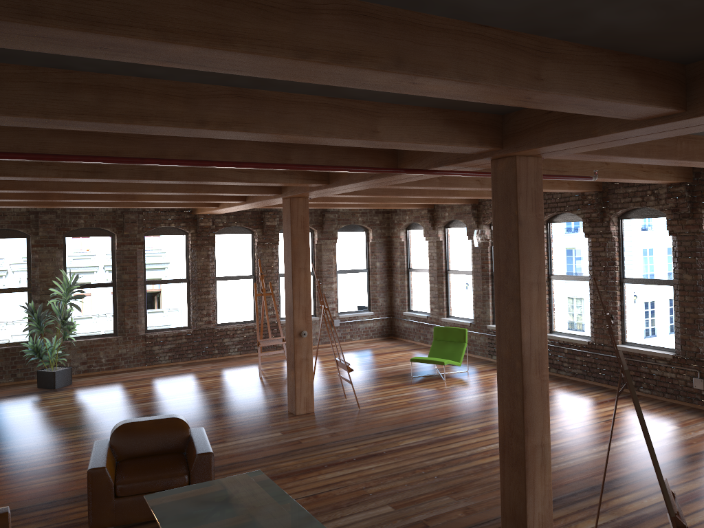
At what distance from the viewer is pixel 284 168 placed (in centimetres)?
470

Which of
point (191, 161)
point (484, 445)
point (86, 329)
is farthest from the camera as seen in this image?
point (86, 329)

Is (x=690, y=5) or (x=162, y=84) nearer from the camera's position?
(x=690, y=5)

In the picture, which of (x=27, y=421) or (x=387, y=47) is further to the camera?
(x=27, y=421)

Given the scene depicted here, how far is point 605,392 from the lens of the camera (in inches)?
369

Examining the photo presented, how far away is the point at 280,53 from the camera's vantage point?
2223mm

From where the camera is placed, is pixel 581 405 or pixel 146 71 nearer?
pixel 146 71

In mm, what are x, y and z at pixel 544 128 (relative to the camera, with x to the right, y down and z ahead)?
(1377, -767, 4365)

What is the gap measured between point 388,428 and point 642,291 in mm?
4535

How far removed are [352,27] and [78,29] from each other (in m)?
0.99

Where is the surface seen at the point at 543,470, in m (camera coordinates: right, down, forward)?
(1.53, 1.87, 4.86)

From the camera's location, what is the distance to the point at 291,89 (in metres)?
3.75

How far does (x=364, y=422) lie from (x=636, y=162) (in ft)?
15.5

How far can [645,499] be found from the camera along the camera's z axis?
5587mm

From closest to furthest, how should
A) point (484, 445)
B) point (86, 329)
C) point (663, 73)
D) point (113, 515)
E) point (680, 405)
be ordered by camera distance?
point (663, 73)
point (113, 515)
point (484, 445)
point (680, 405)
point (86, 329)

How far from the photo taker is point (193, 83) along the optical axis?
3542 millimetres

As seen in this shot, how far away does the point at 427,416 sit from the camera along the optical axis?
8.36 metres

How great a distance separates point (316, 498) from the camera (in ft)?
19.0

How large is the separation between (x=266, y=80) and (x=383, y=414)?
6131 mm

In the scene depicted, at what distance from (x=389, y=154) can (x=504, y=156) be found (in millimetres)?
1411

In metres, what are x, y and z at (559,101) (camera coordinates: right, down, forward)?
(1.05, -0.68, 3.09)

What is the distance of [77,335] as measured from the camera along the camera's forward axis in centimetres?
1179

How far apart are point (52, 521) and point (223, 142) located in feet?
12.2
